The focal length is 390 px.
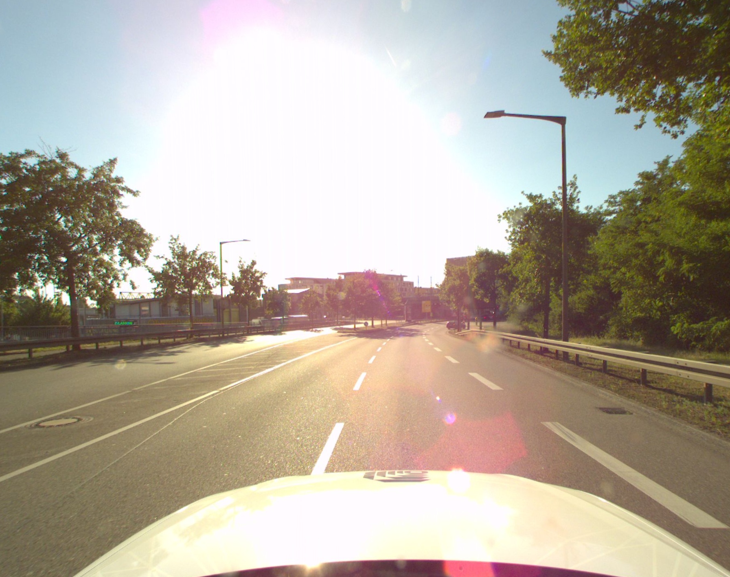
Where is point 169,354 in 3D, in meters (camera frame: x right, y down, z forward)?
(-9.59, 3.26, 19.98)

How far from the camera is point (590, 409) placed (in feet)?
21.3

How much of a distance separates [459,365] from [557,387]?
4.96 meters

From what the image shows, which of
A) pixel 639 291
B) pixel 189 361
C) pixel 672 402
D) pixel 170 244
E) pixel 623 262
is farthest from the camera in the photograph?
pixel 170 244

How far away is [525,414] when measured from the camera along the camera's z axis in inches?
243

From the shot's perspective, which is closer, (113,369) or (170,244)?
(113,369)

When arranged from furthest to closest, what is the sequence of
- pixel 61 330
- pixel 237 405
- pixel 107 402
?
pixel 61 330 → pixel 107 402 → pixel 237 405

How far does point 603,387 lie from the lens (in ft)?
26.0

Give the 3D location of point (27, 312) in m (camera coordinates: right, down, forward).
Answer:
(-35.67, 2.70, 44.37)

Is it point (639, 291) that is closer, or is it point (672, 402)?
point (672, 402)

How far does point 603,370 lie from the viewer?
32.3ft

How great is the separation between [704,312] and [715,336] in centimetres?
267

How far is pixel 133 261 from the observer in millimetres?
19563

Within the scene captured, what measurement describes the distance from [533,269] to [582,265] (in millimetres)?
3243

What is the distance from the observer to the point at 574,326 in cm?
2602

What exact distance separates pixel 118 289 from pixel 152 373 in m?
11.9

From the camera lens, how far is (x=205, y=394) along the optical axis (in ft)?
28.7

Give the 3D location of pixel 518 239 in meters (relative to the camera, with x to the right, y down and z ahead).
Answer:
(6.61, -2.04, 16.74)

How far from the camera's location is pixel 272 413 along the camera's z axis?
6687mm

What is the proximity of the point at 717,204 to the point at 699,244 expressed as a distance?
142 centimetres

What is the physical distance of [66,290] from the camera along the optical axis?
2048 centimetres

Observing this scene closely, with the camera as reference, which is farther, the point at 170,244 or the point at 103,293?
the point at 170,244

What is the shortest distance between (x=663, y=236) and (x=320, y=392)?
13.7 meters
